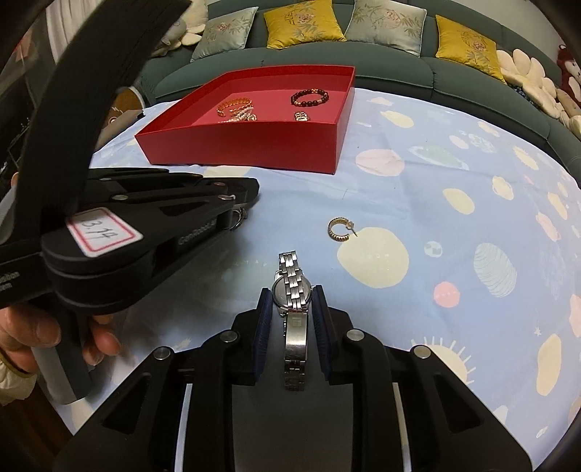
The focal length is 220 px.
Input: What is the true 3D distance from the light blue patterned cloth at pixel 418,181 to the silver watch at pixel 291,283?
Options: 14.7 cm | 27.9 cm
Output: 14.7 cm
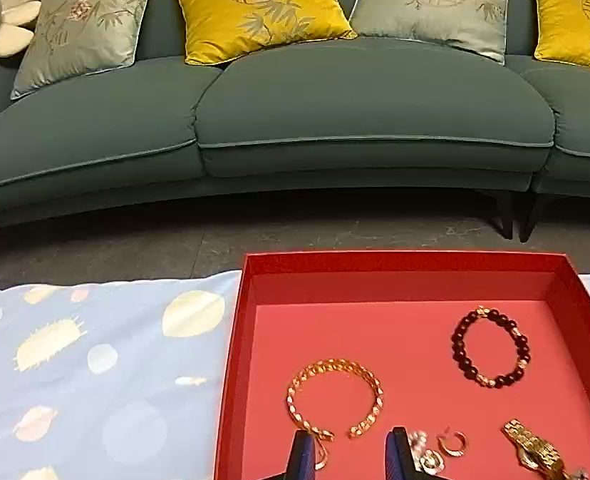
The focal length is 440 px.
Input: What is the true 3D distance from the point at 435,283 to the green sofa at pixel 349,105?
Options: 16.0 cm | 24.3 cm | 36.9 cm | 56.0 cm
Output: 56.0 cm
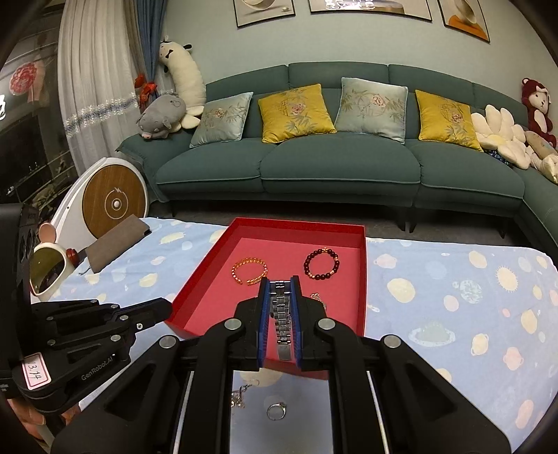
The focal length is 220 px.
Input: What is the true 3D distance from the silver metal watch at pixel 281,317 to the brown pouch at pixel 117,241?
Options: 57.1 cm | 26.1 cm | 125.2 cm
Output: 57.1 cm
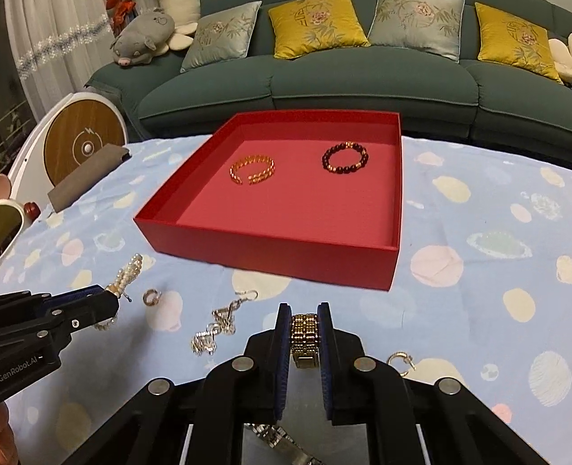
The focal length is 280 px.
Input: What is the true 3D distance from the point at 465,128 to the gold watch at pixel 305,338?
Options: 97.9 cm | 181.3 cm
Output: 97.9 cm
